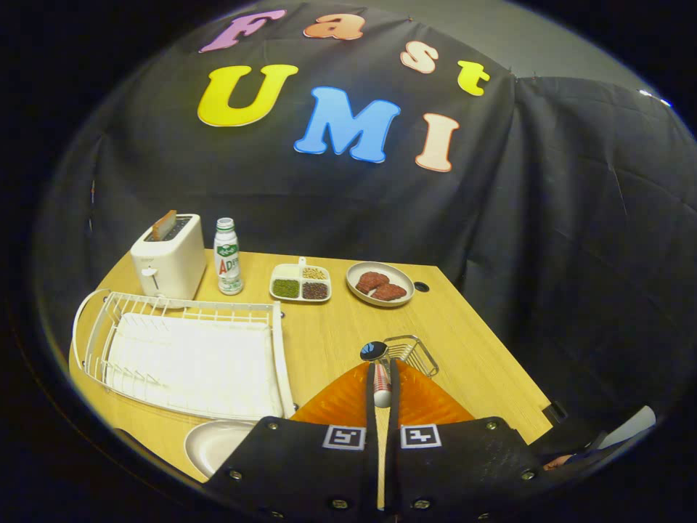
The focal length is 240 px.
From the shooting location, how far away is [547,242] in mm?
687

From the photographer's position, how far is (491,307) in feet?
3.09

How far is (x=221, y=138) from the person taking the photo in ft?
1.97

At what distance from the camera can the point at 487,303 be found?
962 mm

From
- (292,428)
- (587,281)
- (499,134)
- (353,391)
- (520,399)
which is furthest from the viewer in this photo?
(499,134)

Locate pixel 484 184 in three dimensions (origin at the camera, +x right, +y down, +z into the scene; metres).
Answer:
(0.610, -0.419, 0.914)

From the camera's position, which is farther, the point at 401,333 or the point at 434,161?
the point at 434,161

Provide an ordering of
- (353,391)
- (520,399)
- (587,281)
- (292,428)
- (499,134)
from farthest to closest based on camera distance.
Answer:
(499,134)
(587,281)
(520,399)
(353,391)
(292,428)

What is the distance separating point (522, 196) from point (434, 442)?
3.574ft

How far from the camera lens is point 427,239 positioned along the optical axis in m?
1.00

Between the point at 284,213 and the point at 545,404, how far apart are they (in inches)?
39.46

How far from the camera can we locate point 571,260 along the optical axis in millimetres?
579

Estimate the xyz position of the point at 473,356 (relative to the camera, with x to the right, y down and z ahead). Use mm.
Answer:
(282, 252, 452)

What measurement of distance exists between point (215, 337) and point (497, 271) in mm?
1072

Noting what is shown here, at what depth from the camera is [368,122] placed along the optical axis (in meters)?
0.70

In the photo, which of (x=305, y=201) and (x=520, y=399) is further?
(x=305, y=201)

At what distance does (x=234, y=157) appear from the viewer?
2.155 ft

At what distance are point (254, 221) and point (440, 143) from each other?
78.9cm

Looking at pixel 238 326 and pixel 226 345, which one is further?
pixel 238 326

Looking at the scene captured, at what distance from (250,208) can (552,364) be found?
52.26 inches

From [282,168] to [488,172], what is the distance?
881 mm

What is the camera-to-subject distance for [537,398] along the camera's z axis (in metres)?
0.30

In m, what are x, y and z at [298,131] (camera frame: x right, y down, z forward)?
(-0.186, -0.495, 0.670)
